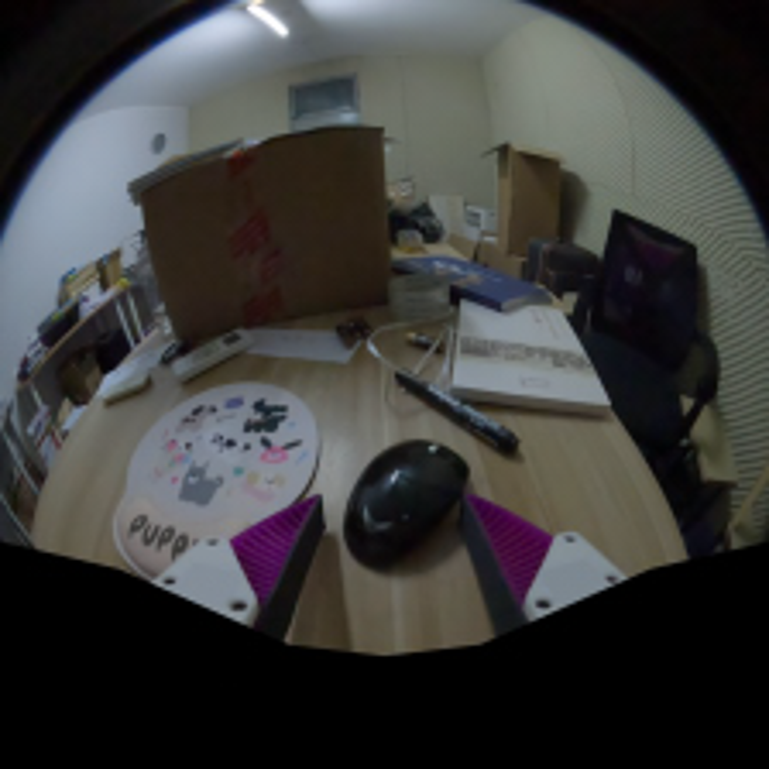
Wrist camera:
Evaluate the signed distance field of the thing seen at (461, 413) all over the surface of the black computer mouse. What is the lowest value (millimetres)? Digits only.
47

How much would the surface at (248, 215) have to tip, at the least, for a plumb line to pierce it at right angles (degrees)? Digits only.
90

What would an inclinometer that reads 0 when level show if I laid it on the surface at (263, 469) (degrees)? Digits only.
1

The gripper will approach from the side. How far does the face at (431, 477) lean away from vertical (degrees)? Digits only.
73

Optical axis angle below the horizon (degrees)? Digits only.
37

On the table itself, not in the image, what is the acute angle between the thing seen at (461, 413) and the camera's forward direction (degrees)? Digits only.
37

